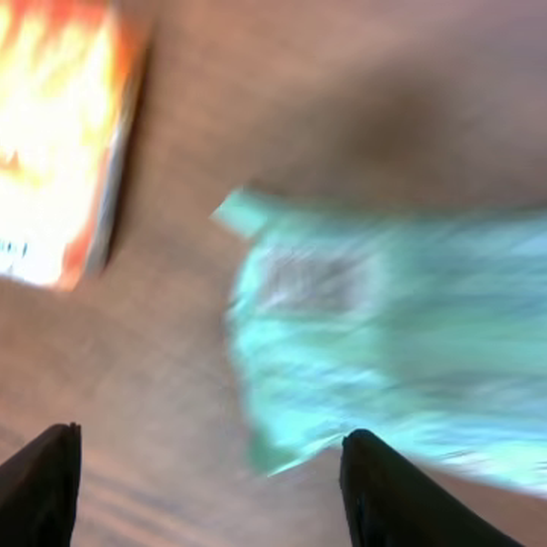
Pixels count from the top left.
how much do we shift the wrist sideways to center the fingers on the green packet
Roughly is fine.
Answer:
Right 71 mm
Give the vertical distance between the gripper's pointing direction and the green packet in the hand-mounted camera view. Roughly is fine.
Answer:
Up 3 mm
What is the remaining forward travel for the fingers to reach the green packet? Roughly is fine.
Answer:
38 mm
